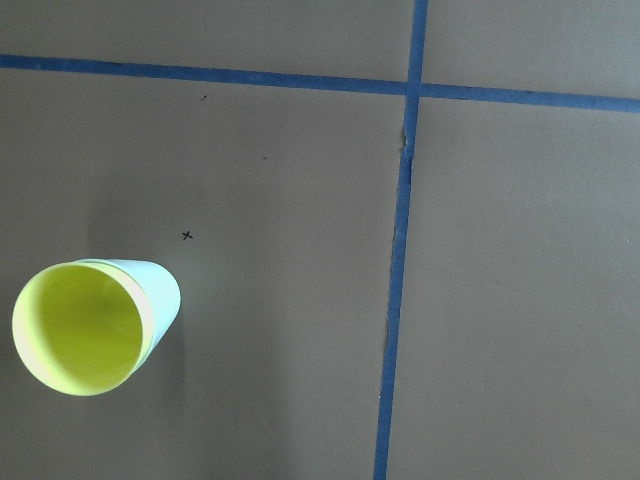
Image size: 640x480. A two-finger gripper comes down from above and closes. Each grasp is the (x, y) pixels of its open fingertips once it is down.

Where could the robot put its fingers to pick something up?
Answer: [[66, 254], [131, 383]]

